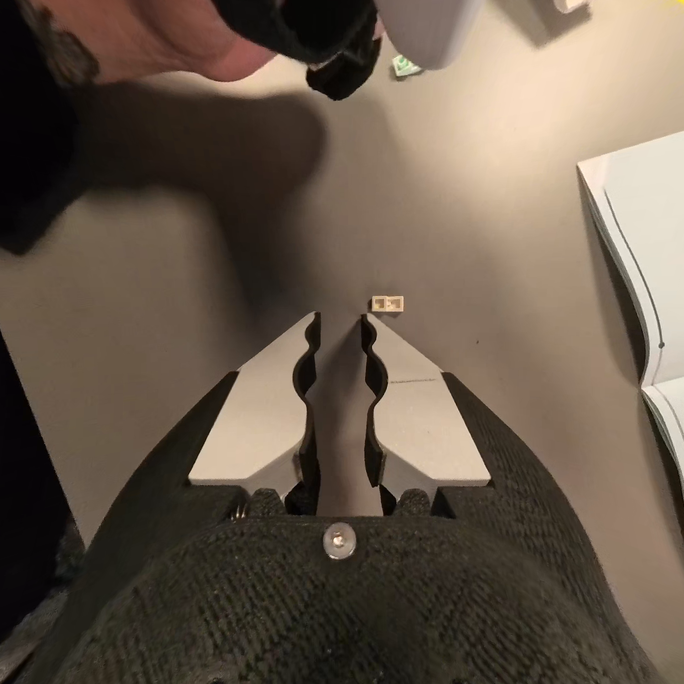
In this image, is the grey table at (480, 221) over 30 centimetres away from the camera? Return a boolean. false
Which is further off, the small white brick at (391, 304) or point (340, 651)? the small white brick at (391, 304)
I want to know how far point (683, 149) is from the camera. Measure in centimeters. roughly 15.0 centimetres
